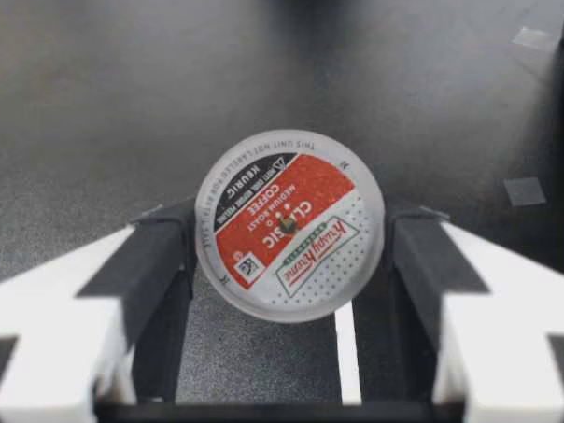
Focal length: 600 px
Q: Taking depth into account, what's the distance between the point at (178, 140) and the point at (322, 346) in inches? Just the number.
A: 6.8
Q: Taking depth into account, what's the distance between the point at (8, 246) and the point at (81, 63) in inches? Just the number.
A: 6.6
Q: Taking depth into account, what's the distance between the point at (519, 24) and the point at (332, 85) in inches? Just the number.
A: 5.6
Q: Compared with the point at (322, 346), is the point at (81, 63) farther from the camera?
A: Yes
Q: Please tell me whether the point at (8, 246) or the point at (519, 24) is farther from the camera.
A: point at (519, 24)
